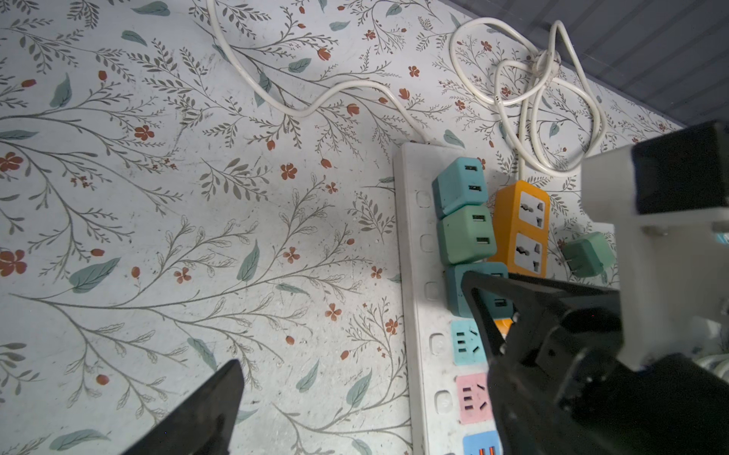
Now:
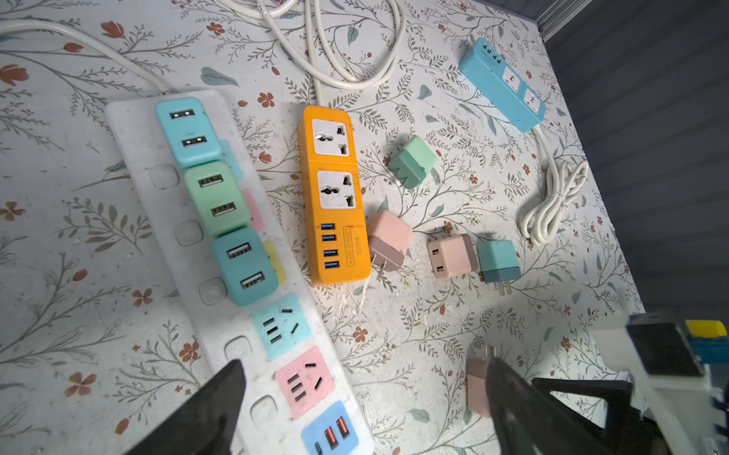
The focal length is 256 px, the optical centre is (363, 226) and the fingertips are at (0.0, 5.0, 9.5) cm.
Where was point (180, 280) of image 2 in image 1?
[415, 273]
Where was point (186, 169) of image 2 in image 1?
[466, 205]
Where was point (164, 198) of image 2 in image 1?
[420, 214]
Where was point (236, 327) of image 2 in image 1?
[440, 325]
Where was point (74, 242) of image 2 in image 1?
[353, 219]
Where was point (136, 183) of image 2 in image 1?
[407, 197]
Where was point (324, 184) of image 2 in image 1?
[519, 244]
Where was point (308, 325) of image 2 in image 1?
[485, 353]
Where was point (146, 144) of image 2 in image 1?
[418, 175]
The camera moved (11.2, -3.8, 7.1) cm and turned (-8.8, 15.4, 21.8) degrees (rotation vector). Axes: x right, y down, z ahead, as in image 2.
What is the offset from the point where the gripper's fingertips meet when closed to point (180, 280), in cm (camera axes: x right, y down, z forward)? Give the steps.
In image 1: (415, 273)
Lens distortion: small
Without the rotation = (415, 273) rotated by (8.8, -15.4, -21.8) degrees = (353, 224)
Disparity in x = 353 - 180 = 173 px
Pixels from centre = 353 - 363 = -10 px
Depth = (focal length * move right - pixels from centre * move ahead) / disparity = (256 * 11.2 - (-10) * 7.1) / 173 = (2867.2 - (-71)) / 173 = 2938.2 / 173 = 17.0 cm
Right of the camera ~ -12.2 cm
Down from the camera ~ 3.3 cm
From the fingertips = (right, down, depth) - fingertips = (-12.2, 3.3, 17.0) - (0.0, 5.0, 9.5) = (-12.2, -1.7, 7.5) cm
Between the fingers? no
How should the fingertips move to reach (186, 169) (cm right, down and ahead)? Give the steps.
In image 1: (466, 205)
Lens distortion: small
Without the rotation = (466, 205) rotated by (8.8, -15.4, -21.8) degrees = (374, 144)
Disparity in x = 374 - 186 = 188 px
Pixels from centre = 374 - 363 = 11 px
Depth = (focal length * move right - pixels from centre * move ahead) / disparity = (256 * 11.2 - 11 * 7.1) / 188 = (2867.2 - 78.1) / 188 = 2789.1 / 188 = 14.8 cm
Right of the camera ~ -10.3 cm
Down from the camera ~ -3.1 cm
From the fingertips = (right, down, depth) - fingertips = (-10.3, -3.1, 14.8) - (0.0, 5.0, 9.5) = (-10.3, -8.1, 5.3) cm
Between the fingers? no
